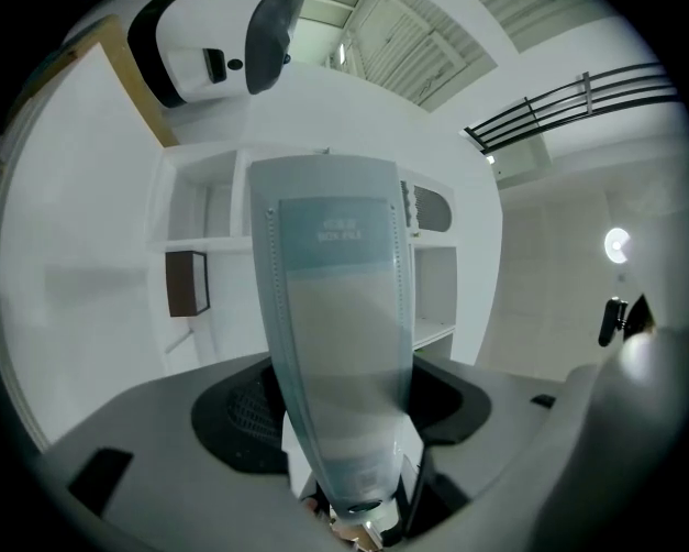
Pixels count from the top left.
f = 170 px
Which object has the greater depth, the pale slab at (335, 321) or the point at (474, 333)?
The point at (474, 333).
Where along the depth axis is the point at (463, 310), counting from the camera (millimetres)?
1151 mm.
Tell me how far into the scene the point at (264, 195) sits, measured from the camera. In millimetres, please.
71 mm.
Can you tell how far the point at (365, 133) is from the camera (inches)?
27.0 in.
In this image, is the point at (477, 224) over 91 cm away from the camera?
Yes.
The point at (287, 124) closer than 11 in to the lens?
No.
